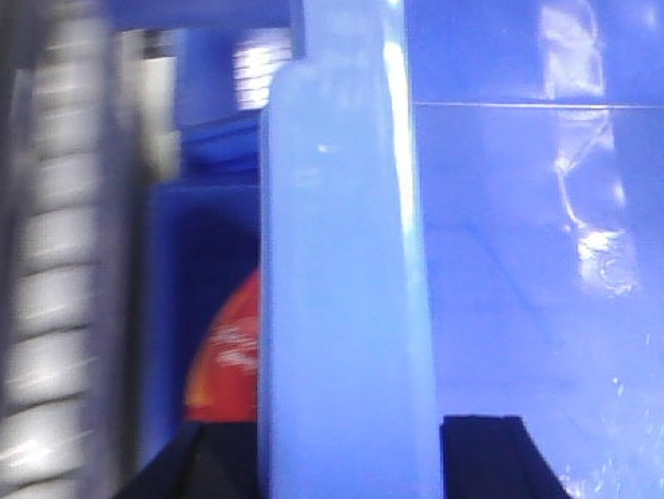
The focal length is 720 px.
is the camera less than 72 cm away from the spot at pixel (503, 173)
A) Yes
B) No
A
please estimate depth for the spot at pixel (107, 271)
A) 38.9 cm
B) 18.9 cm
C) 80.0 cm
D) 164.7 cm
A
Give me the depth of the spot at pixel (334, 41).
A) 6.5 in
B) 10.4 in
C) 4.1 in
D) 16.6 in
C
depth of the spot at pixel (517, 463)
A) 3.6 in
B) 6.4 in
A
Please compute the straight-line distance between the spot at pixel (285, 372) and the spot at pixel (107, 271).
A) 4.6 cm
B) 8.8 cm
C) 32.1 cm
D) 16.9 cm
C
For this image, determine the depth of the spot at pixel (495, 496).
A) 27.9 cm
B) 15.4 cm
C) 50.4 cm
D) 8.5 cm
D
